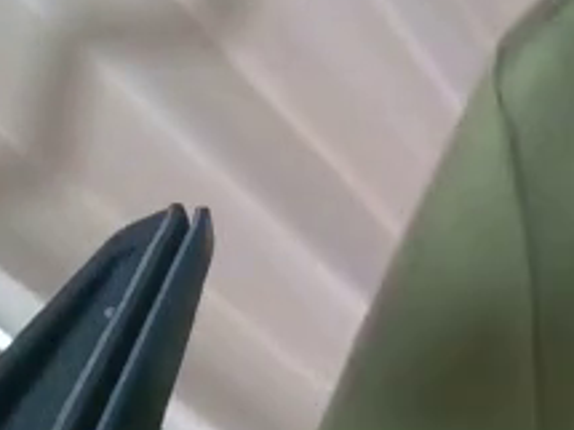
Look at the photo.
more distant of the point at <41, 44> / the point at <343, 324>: the point at <343, 324>
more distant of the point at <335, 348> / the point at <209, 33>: the point at <335, 348>
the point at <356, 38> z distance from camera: 680 mm
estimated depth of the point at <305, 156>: 695 mm
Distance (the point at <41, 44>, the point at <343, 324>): 326 mm
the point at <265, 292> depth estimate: 710 mm
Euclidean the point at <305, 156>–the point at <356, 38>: 100 mm
